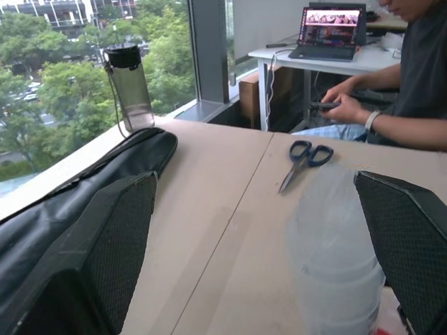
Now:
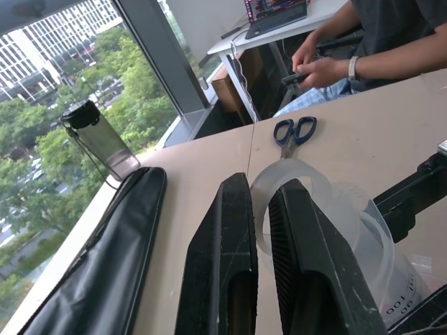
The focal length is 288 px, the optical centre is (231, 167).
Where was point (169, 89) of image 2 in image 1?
[198, 71]
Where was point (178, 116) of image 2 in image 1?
[195, 99]
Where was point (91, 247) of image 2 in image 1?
[85, 178]
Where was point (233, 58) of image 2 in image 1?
[269, 69]
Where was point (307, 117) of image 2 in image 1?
[325, 146]
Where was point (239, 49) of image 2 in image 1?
[278, 64]
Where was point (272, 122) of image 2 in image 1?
[290, 138]
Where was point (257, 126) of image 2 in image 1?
[276, 136]
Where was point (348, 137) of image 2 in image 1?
hidden
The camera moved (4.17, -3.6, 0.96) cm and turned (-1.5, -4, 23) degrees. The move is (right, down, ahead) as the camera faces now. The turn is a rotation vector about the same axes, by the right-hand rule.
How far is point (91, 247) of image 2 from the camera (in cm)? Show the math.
Match in image 1: (85, 178)
Lens distortion: small
Corrected for the turn = (85, 178) rotated by (1.5, 4, -23) degrees = (123, 221)
Shift in x = 123 − 91 = 32 px
Pixels from centre = 123 − 231 = -108 px
Depth = (focal length × move right − pixels from centre × move ahead) / shift = (288 × 4.17 − (-108) × 0.96) / 32 = (1200.96 − (-103.68)) / 32 = 1304.64 / 32 = 40.8 cm
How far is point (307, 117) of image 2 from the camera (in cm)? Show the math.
Match in image 1: (325, 146)
Lens distortion: small
Corrected for the turn = (325, 146) rotated by (1.5, 4, -23) degrees = (330, 98)
Shift in x = 330 − 307 = 23 px
Pixels from centre = 330 − 231 = 99 px
Depth = (focal length × move right − pixels from centre × move ahead) / shift = (288 × 4.17 − 99 × 0.96) / 23 = (1200.96 − 95.04) / 23 = 1105.92 / 23 = 48.1 cm
